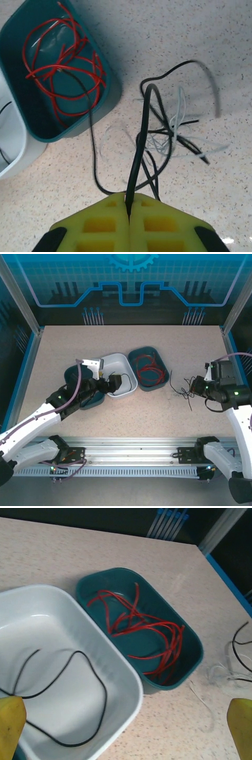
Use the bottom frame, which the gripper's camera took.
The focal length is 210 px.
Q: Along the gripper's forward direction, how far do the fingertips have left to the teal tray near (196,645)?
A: Roughly 10.6 in.
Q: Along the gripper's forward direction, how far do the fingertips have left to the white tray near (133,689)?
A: Roughly 6.2 in.
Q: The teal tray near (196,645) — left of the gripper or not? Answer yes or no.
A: No
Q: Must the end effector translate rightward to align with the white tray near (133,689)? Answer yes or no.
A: Yes
